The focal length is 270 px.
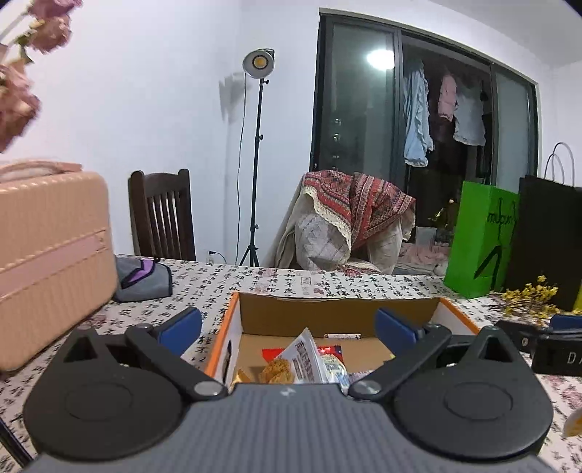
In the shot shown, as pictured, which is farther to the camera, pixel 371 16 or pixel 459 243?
pixel 371 16

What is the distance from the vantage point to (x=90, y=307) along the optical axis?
0.352 m

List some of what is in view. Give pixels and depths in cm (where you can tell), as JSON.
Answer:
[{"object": "grey pouch", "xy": [145, 277], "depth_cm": 51.1}, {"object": "pink case", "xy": [51, 261]}, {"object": "lamp stand", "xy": [255, 163], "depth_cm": 164.0}, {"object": "dark chair", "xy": [164, 215], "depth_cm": 90.6}, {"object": "open cardboard box", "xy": [338, 312], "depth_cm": 38.4}, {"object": "draped chair", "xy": [345, 225], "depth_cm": 109.8}]

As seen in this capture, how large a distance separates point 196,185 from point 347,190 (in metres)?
0.750

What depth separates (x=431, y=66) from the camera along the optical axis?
6.900ft

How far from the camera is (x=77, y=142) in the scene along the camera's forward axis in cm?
45.4

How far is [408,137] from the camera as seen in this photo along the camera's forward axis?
2.324m

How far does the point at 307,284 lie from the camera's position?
1.949ft

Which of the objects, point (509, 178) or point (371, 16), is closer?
point (371, 16)

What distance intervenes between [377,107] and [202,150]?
1.361 meters

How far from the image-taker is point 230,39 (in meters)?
1.385

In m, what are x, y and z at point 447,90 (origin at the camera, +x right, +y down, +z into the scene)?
(1.602, -1.532, 2.090)

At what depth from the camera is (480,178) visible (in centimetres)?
281.6

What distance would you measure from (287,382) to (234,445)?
0.202 metres

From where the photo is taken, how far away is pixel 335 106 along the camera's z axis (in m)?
1.827

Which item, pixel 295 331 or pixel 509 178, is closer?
pixel 295 331

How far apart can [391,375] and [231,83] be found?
1912 millimetres

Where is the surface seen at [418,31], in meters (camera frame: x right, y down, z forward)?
(1.093, -1.774, 1.576)
